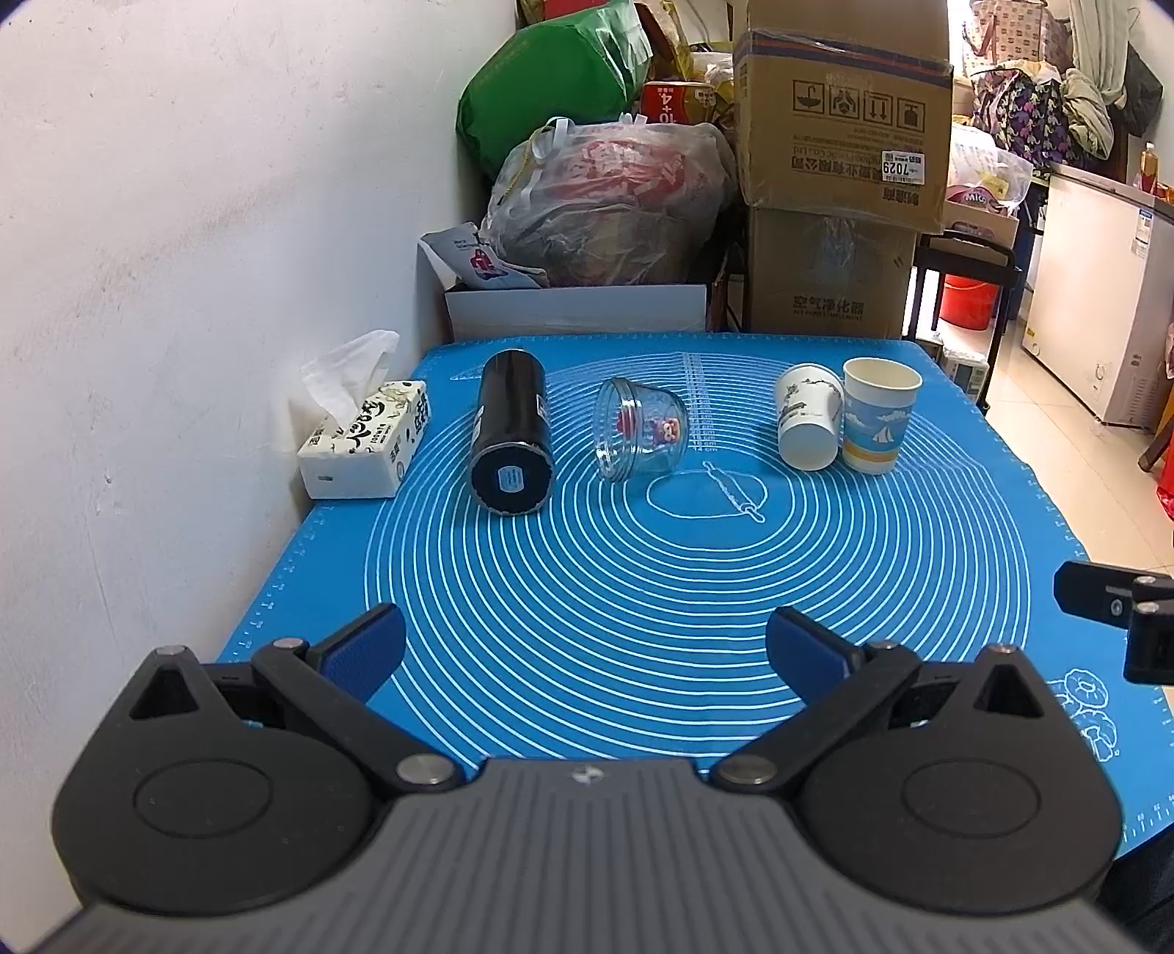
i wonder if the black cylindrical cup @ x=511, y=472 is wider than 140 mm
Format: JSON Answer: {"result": false}
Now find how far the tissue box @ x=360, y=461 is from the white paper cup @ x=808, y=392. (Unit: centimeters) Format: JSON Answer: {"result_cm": 38.7}
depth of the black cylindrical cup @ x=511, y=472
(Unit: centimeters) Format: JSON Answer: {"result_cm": 41.0}
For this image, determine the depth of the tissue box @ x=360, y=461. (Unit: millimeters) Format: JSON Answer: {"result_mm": 435}
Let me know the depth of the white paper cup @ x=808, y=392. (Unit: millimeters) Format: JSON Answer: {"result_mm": 444}
